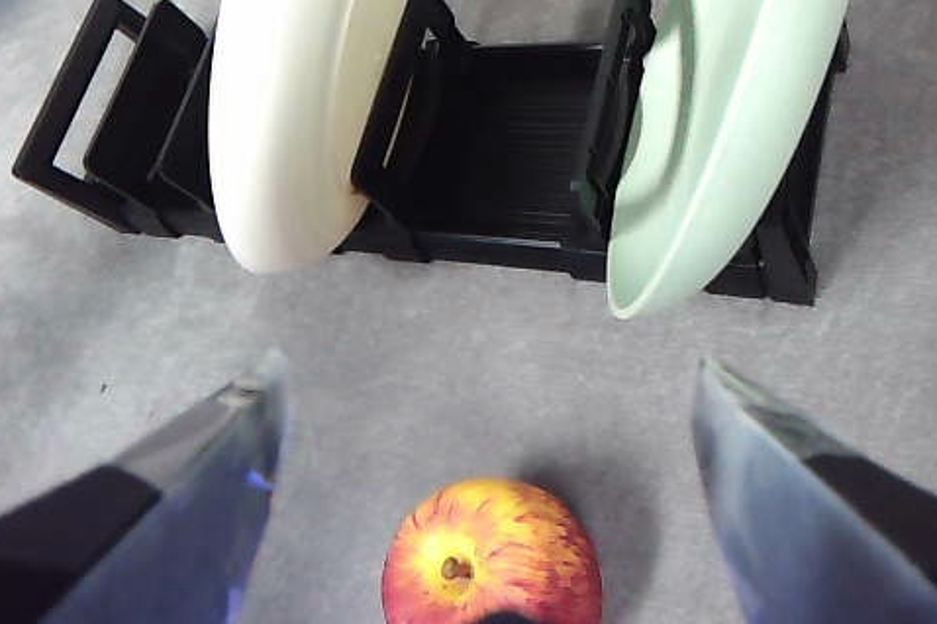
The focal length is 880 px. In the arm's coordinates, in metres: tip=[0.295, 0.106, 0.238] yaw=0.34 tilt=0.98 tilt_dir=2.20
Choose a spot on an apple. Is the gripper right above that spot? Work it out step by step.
Apple: at (491, 544)
Going straight down, the gripper lands at: (737, 601)
Gap right in the image ≈ -0.067 m
Gap up in the image ≈ 0.012 m
Image right, in the arm's axes = (cos(yaw), sin(yaw)) = (cos(0.34), sin(0.34)) = (0.943, 0.333)
Image up, in the arm's axes = (-sin(yaw), cos(yaw)) = (-0.333, 0.943)
Move = gap right × image right + gap up × image up = -0.067 × (0.943, 0.333) + 0.012 × (-0.333, 0.943) = (-0.067, -0.011) m
New position = tip + move = (0.295, 0.106) + (-0.067, -0.011) = (0.228, 0.095) m
Distance to move = √((-0.067)² + (-0.011)²) = 0.068 m
Lined up (within 0.02 m)? 0.068 ≥ 0.02, so no
